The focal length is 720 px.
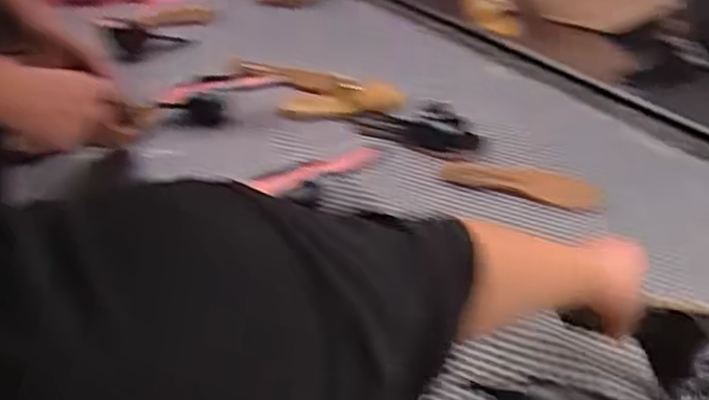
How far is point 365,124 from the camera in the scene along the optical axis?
123.8cm

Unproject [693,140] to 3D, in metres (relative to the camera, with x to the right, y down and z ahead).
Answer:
(0.603, -0.105, 1.287)

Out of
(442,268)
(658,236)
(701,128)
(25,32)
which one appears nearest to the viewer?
(442,268)

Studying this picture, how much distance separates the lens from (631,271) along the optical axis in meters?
0.668

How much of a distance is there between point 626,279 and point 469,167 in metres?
0.484

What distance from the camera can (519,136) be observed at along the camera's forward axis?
1448mm

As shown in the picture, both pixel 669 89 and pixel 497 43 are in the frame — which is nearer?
pixel 669 89

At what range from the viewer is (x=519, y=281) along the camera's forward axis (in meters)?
0.708

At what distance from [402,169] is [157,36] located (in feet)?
2.448

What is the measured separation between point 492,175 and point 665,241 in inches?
10.85

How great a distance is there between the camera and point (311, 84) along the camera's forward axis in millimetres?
1342

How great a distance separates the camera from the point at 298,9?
1.803 metres

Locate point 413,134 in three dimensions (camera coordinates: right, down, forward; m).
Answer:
(0.099, -0.110, 1.213)

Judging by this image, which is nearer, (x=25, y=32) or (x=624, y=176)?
(x=25, y=32)

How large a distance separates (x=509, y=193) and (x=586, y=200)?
0.110 m

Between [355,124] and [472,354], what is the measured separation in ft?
2.196

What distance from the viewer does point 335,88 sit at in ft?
4.345

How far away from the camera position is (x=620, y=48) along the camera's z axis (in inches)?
63.11

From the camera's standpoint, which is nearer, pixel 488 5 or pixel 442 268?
pixel 442 268

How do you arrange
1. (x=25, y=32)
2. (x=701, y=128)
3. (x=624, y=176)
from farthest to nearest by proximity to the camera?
(x=624, y=176) → (x=701, y=128) → (x=25, y=32)

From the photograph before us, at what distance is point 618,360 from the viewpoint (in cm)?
71.8

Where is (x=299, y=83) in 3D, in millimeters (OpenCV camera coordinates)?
(-102, -217, 1347)

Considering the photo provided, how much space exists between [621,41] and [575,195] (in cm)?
72.1
